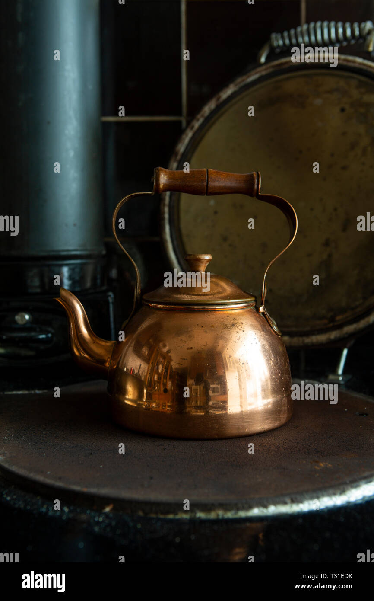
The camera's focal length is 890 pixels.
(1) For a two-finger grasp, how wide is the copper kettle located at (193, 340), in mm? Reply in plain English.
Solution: Around 237mm, I'd say.
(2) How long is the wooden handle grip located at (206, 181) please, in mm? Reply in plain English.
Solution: Around 96mm, longest side.
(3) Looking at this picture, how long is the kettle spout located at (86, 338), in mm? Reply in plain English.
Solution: Somewhere around 96mm.
